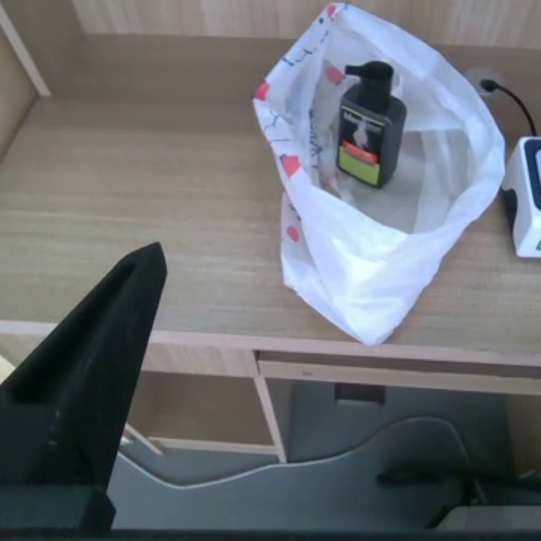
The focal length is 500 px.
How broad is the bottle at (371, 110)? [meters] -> 0.063 m.
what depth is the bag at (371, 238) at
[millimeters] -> 374 mm.
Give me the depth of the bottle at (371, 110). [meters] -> 0.477 m.
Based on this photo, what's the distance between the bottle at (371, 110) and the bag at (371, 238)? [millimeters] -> 167 mm.
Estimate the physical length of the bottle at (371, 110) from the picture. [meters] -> 0.129 m.
